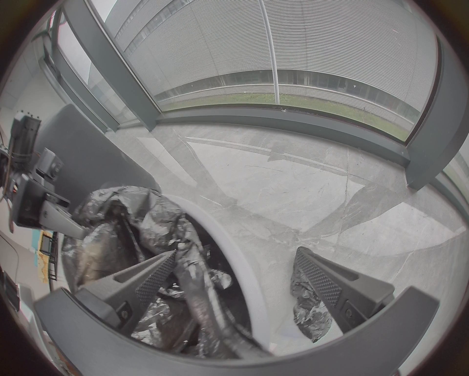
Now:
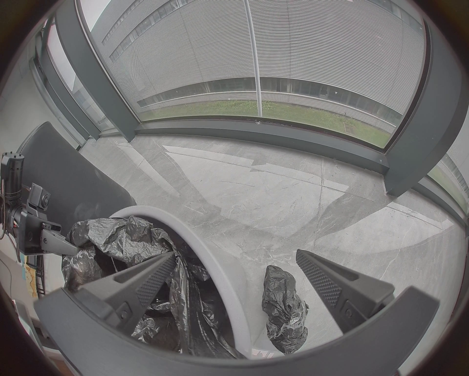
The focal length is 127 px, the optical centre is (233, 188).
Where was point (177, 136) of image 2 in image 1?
[200, 124]
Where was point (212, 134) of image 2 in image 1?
[237, 122]
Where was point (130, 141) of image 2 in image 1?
[151, 130]
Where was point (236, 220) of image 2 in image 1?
[264, 203]
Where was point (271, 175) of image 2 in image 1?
[299, 161]
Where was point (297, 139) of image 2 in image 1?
[323, 127]
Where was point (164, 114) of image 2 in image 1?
[186, 104]
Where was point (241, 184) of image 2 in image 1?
[269, 169]
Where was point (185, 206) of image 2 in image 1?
[212, 189]
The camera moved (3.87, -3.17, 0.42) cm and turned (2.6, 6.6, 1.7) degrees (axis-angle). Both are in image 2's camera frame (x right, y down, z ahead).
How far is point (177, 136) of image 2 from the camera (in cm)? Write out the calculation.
In image 1: (200, 124)
Lens distortion: too large to triangulate
Depth by eye ~ 59.8 cm
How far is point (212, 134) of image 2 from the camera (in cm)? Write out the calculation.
In image 1: (237, 122)
Lens distortion: too large to triangulate
Depth by eye ~ 52.0 cm
